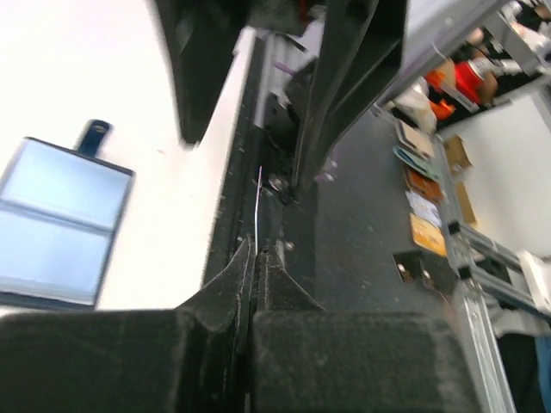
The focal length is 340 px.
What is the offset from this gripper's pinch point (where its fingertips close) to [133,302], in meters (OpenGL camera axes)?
(-0.132, -0.069, -0.171)

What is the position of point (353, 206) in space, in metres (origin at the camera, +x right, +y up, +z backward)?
(0.133, 0.008, -0.595)

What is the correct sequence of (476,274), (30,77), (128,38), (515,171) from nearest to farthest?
(30,77) < (128,38) < (476,274) < (515,171)

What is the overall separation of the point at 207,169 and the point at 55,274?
0.704 ft

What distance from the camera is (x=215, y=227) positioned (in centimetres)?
41.4

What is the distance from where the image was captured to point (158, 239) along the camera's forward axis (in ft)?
1.195

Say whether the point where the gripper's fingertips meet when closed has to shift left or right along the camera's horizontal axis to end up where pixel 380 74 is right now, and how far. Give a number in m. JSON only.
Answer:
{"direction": "right", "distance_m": 0.057}

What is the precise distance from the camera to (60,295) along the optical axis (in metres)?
0.284

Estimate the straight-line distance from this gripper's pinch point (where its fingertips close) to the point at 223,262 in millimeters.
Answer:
260

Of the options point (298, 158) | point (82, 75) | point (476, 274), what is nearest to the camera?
point (298, 158)

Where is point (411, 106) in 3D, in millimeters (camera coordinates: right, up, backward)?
(337, 264, -846)

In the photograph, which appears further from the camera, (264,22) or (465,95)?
(465,95)

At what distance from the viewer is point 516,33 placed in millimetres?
653

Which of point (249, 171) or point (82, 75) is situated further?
point (249, 171)

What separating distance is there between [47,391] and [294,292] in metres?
0.065

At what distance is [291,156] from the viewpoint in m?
0.539

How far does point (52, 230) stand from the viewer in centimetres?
30.0

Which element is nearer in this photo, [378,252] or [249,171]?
[249,171]

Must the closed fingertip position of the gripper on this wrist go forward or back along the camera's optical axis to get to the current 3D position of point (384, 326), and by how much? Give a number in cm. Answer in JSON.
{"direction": "back", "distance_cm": 11.7}

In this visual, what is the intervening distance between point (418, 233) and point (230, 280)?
0.650 metres

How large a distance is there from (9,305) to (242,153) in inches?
12.74

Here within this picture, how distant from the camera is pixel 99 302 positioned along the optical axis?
30.4cm

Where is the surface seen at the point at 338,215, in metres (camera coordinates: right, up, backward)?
(0.101, -0.008, -0.559)

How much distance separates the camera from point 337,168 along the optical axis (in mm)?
618

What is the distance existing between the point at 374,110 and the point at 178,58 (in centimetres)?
73.0

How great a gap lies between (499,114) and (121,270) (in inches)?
117.41

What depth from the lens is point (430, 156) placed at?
84.1cm
